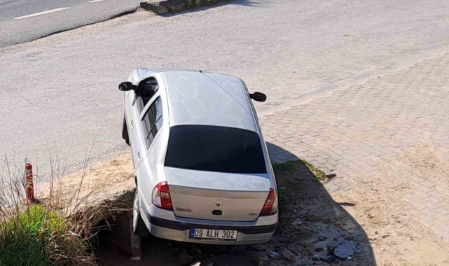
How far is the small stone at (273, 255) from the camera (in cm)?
774.2
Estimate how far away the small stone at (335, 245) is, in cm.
789.6
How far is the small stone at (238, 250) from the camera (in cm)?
780.5
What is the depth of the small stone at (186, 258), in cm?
785.5
